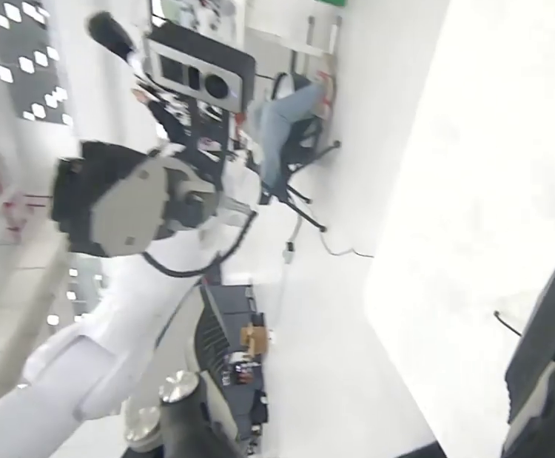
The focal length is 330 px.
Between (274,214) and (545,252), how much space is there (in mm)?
3999

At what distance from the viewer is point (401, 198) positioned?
424 millimetres

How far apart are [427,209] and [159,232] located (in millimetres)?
278

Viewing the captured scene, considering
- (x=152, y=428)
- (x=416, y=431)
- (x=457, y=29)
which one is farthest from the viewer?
(x=416, y=431)

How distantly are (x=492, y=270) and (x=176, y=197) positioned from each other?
0.265 m

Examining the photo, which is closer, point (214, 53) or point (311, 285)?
point (214, 53)

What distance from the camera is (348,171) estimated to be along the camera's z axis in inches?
86.96

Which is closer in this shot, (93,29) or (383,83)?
(383,83)

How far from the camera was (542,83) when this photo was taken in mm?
232

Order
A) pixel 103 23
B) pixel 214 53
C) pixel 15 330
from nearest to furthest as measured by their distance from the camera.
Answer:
pixel 214 53, pixel 103 23, pixel 15 330

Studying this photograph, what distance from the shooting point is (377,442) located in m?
1.631

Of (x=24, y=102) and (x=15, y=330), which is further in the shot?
(x=24, y=102)

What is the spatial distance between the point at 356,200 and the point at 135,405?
2.059 meters

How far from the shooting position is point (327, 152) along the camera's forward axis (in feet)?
8.534

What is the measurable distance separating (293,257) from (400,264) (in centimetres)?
303.2

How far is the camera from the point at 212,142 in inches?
13.57

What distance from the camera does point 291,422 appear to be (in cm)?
327.8

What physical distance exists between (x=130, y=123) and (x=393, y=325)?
695.8 centimetres

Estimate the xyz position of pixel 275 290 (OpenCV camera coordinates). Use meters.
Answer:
(0.013, 0.764, 4.141)

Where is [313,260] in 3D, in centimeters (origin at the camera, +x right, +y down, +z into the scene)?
(32.8, 27.5, 286.1)

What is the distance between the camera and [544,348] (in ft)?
0.218

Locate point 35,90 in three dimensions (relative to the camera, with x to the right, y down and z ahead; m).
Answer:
(-3.413, -1.992, 6.431)

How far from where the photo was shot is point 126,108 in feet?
21.614
